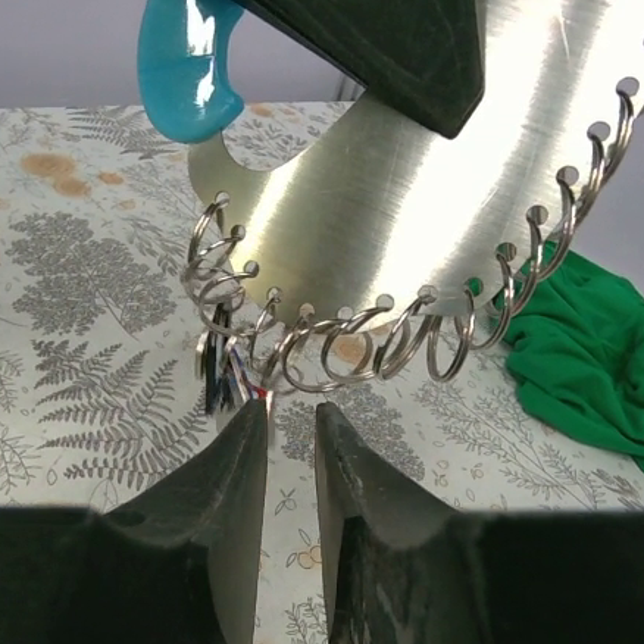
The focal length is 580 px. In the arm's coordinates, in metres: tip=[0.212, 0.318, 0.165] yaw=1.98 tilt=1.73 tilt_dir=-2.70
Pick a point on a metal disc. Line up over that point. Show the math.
Metal disc: at (434, 178)
Going straight down, the gripper lands at: (289, 416)
Gap right in the image ~ 0.017 m
Gap up in the image ~ 0.014 m
Image right, in the arm's axes = (cos(yaw), sin(yaw)) = (cos(1.98), sin(1.98)) = (-0.398, 0.917)
Image up, in the arm's axes = (-sin(yaw), cos(yaw)) = (-0.917, -0.398)
Move = gap right * image right + gap up * image up = 0.017 * (-0.398, 0.917) + 0.014 * (-0.917, -0.398) = (-0.020, 0.010) m
Goal = tip + move = (0.212, 0.318) + (-0.020, 0.010) = (0.192, 0.328) m
Length of the move = sqrt((-0.020)**2 + 0.010**2) = 0.022 m
Lined up already (within 0.02 m)? 0.022 >= 0.02, so no
